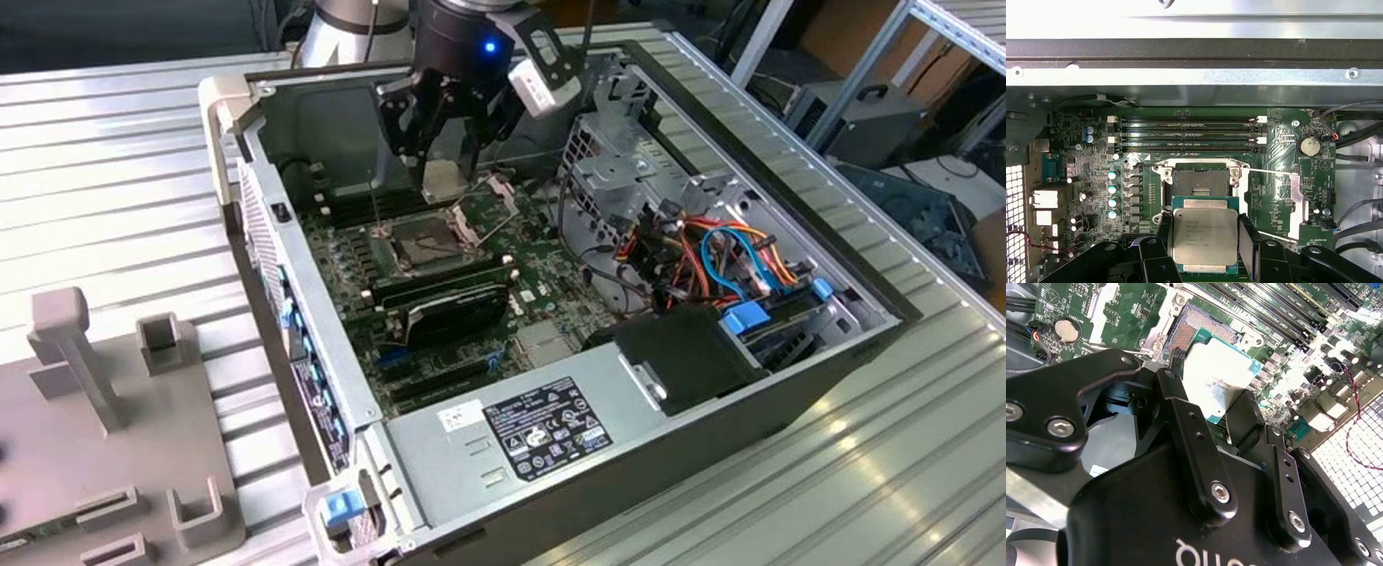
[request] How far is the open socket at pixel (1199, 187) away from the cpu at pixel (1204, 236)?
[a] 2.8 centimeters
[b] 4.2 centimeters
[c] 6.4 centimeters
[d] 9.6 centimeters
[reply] d
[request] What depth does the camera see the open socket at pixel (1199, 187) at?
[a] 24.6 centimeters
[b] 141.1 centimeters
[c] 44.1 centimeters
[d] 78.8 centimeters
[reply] a
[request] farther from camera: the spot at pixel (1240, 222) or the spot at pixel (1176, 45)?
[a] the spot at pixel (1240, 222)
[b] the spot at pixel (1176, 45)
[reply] a
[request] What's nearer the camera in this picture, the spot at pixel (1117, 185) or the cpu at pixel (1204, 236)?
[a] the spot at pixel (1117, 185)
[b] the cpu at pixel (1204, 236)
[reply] b
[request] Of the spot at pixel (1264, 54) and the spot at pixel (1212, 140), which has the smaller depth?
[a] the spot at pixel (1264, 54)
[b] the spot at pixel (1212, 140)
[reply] a
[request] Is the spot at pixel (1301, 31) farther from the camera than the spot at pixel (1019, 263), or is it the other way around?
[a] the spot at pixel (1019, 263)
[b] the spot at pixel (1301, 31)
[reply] b
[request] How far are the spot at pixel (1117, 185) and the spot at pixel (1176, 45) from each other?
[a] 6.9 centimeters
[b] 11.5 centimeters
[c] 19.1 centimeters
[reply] c
